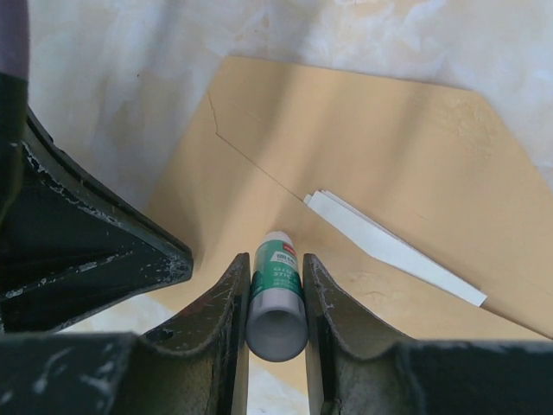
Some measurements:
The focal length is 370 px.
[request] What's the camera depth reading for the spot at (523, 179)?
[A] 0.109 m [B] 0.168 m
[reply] [B]
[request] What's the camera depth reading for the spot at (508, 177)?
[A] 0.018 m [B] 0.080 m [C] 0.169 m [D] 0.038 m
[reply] [C]
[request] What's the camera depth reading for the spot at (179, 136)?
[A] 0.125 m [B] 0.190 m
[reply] [B]
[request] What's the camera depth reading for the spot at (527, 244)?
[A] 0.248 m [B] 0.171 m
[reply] [B]
